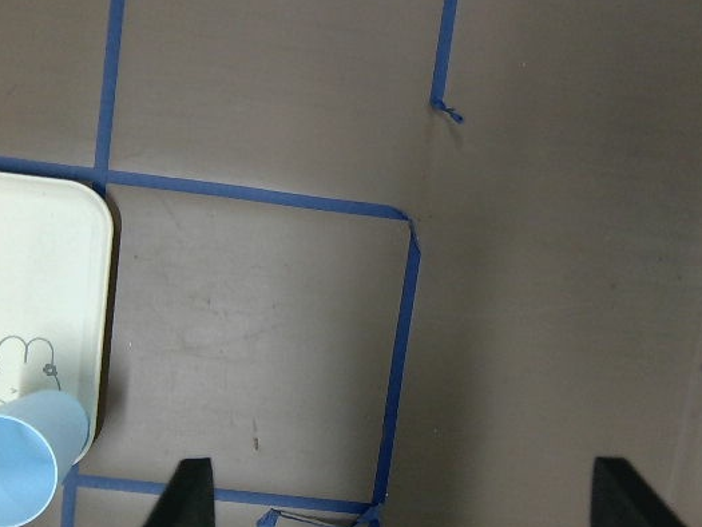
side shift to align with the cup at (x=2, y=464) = 269 mm to the left
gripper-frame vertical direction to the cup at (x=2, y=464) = down
